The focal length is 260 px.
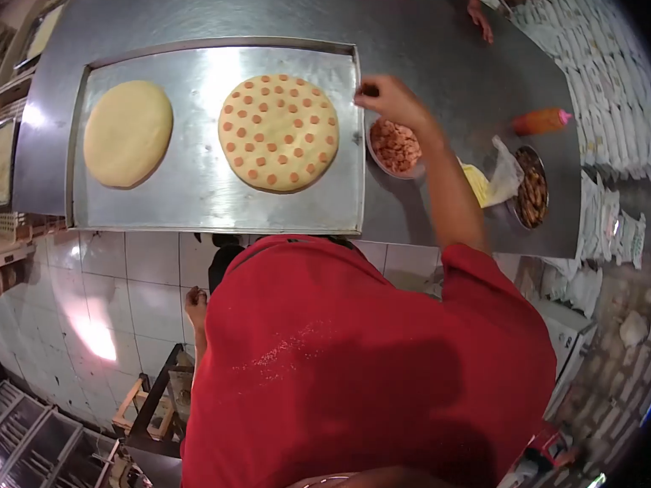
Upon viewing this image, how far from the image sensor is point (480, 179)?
59.8 centimetres

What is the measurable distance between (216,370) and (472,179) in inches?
26.86

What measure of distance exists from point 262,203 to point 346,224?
0.183m

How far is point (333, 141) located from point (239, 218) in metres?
0.249

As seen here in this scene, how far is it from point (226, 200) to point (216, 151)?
0.109 metres

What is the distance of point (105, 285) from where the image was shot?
1.218 metres

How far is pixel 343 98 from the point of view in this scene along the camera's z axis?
1.692 feet

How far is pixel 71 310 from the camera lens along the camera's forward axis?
3.875 ft

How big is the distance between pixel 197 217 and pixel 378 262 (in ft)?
3.887

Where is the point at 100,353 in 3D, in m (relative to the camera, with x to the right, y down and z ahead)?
(-1.655, 0.873, 1.293)

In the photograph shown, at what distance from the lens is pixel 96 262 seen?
3.831 feet

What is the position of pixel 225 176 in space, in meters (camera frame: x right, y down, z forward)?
(-0.205, -0.142, 0.502)

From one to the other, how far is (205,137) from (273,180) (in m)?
0.186

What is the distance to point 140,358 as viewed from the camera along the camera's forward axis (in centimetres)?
135.7

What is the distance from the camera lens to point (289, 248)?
388 millimetres

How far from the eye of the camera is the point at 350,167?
1.768 feet

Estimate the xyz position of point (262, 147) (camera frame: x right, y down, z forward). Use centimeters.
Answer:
(-11.6, -18.4, 46.2)

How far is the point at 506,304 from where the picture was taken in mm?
191
